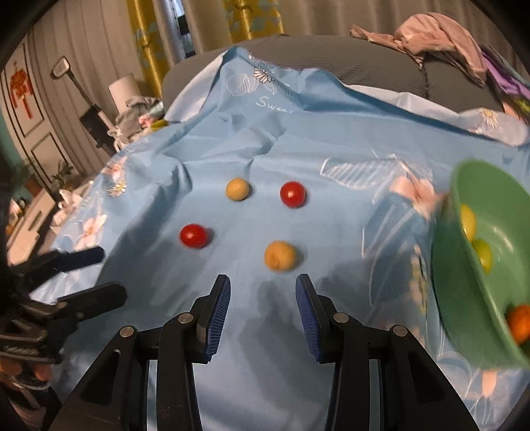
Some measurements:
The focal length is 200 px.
I want to know how far the red tomato seen at (291, 192) is from the camera. 20.5 cm
With the gripper opened to 5 cm, will the red tomato seen at (291, 192) fit between the fingers? yes
How far apart, point to point, are the blue cloth seen at (267, 124) and the red tomato seen at (291, 192)? 18.8 cm
